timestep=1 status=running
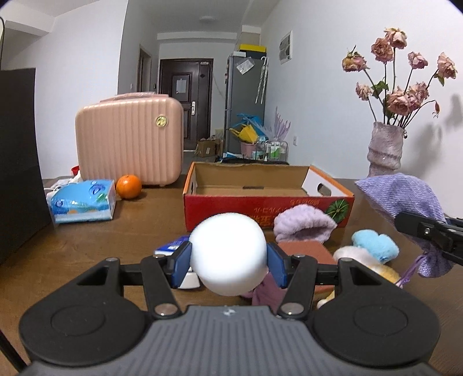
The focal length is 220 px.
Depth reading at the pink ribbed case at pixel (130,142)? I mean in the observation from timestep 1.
19.5 inches.
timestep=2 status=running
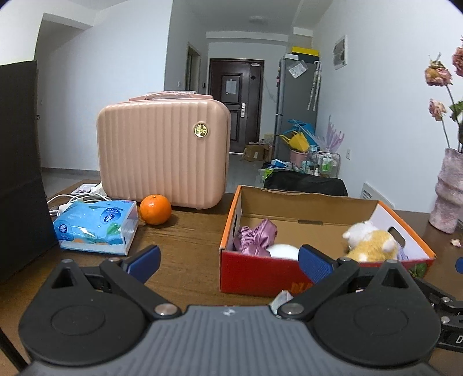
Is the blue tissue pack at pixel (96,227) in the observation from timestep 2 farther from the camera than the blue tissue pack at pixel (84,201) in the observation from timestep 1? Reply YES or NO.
NO.
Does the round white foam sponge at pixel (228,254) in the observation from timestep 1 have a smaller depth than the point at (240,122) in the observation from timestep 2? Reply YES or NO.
YES.
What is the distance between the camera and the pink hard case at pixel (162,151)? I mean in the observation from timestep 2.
16.4 inches.
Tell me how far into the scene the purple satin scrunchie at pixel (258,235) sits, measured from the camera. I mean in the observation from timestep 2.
11.9 inches.
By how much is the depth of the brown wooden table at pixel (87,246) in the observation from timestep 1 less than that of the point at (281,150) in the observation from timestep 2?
103.6 inches.
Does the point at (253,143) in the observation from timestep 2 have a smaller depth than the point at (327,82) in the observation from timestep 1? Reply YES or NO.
NO.
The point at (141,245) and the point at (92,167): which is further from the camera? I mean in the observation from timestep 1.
The point at (92,167).
